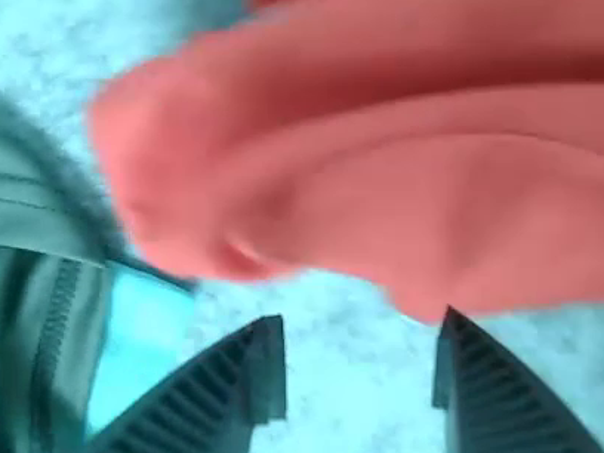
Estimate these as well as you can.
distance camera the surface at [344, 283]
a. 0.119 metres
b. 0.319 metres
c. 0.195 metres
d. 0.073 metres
c
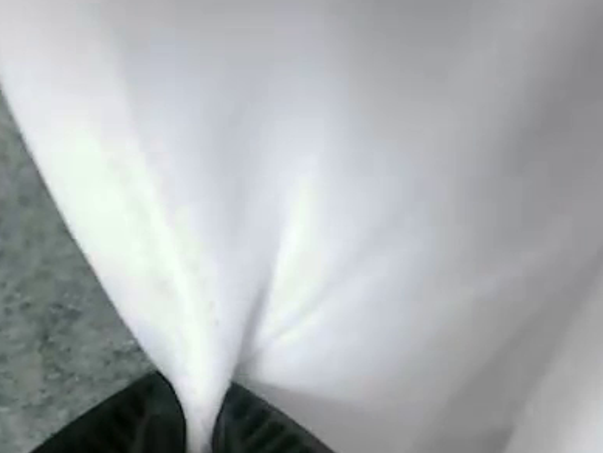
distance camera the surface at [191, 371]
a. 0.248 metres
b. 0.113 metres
b
